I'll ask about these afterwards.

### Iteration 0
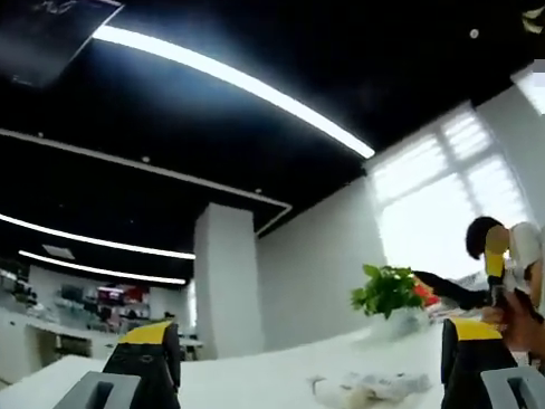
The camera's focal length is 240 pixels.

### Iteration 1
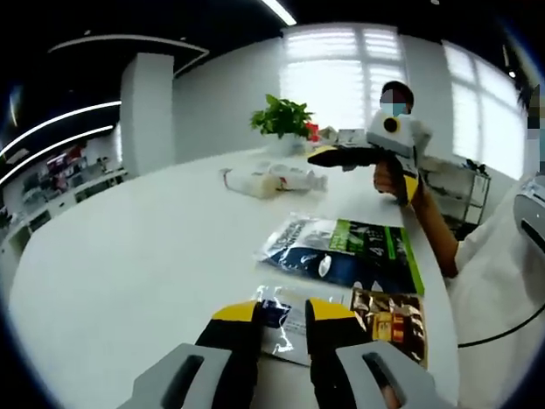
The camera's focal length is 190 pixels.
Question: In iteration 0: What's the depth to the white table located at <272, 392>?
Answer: Approximately 43 cm

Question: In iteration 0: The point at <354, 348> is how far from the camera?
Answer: Approximately 82 cm

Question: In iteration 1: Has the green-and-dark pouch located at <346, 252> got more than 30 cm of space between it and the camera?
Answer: No

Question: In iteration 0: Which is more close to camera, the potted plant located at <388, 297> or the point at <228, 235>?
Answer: The potted plant located at <388, 297>

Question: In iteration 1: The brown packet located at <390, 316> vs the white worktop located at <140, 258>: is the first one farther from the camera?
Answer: No

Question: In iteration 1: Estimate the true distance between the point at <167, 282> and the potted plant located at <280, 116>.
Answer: Approximately 101 cm

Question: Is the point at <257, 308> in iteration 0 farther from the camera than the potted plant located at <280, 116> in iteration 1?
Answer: Yes

